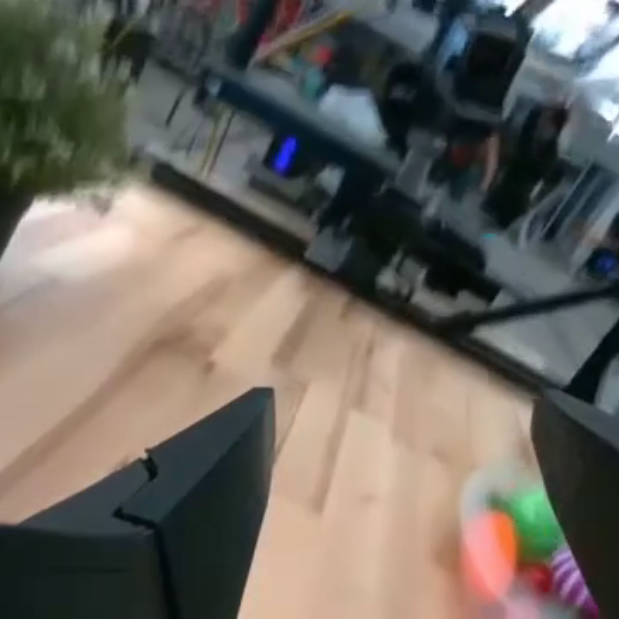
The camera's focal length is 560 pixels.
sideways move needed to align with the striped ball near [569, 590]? right by 5.0 inches
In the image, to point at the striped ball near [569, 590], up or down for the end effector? down
